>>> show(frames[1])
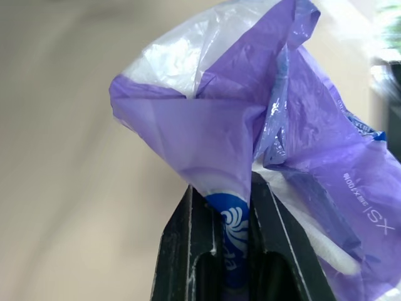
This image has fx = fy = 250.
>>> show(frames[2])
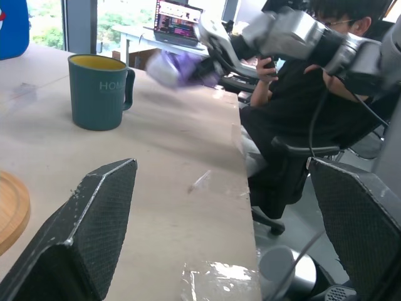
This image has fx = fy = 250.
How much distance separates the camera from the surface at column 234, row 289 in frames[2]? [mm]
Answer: 204 millimetres
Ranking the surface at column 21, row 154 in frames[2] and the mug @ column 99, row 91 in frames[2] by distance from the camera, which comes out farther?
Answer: The mug @ column 99, row 91 in frames[2]
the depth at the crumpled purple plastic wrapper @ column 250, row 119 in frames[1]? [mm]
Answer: 72 millimetres
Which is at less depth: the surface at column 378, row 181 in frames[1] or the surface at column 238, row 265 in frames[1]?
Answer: The surface at column 238, row 265 in frames[1]
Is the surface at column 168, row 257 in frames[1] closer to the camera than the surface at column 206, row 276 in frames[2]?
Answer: Yes
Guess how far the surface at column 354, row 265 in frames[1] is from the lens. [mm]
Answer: 97 millimetres
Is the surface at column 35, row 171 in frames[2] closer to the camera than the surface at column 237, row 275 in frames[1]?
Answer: No
